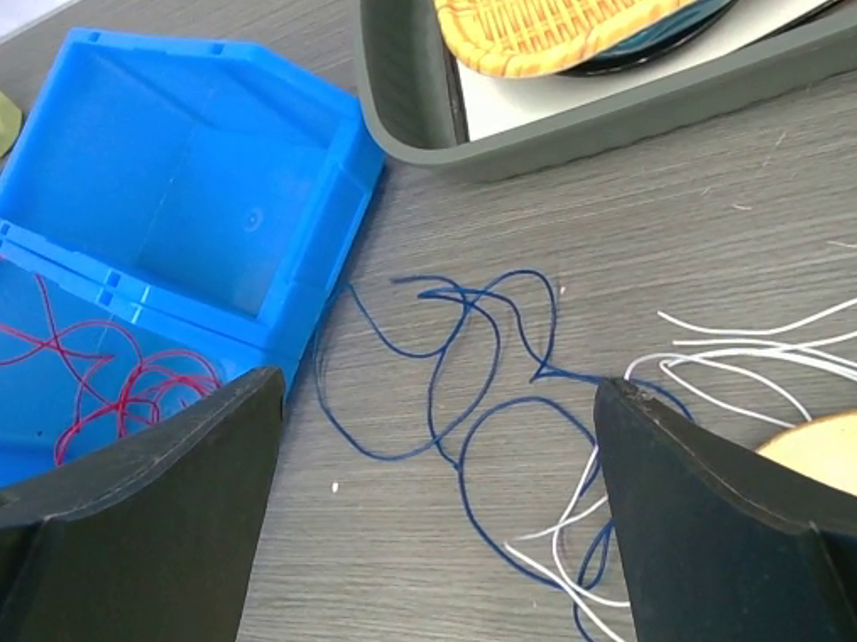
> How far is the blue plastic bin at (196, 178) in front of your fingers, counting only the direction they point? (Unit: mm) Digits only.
331
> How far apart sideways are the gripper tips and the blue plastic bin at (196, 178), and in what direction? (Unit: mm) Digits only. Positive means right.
-197
